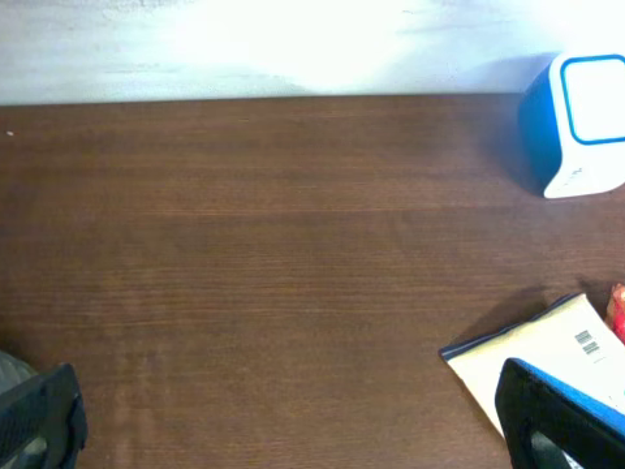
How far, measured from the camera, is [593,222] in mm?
449

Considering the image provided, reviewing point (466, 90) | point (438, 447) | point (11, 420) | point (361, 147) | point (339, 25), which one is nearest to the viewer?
point (11, 420)

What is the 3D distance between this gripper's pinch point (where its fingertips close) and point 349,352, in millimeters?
297

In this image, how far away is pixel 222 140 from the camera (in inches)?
18.25

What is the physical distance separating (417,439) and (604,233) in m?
0.287

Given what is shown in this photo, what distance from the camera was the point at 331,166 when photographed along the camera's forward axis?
45.8cm

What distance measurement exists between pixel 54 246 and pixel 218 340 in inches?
7.50

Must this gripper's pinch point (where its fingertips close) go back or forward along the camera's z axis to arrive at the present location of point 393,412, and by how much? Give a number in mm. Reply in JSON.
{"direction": "forward", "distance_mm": 267}

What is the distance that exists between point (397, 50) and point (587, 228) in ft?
0.882

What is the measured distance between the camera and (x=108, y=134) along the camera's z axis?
0.458m

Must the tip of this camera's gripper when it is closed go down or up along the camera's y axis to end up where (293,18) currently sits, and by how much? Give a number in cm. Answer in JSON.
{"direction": "up", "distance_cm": 23.8}

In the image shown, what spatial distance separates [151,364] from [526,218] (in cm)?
39.4

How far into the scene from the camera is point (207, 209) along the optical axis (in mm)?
429

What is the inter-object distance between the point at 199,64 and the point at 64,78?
0.150m

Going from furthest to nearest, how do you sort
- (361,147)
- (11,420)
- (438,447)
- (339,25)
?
(361,147) → (339,25) → (438,447) → (11,420)

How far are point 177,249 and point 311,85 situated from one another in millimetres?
238

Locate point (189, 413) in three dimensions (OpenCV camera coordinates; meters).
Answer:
(-0.104, 0.151, 0.350)

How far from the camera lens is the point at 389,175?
1.502 feet

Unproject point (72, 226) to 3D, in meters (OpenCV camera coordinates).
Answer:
(-0.242, -0.009, 0.412)

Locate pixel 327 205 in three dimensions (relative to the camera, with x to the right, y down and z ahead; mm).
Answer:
(15, -30, 439)

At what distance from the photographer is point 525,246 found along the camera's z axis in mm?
433

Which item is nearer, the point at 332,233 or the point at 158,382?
the point at 158,382

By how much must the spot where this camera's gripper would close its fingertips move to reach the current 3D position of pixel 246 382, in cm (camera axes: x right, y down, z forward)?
(-5.2, 9.4, 26.9)

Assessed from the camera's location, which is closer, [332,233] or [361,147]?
[332,233]

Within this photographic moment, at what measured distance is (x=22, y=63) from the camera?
0.419 meters

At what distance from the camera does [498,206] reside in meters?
0.450

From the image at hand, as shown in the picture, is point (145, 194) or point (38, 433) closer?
point (38, 433)
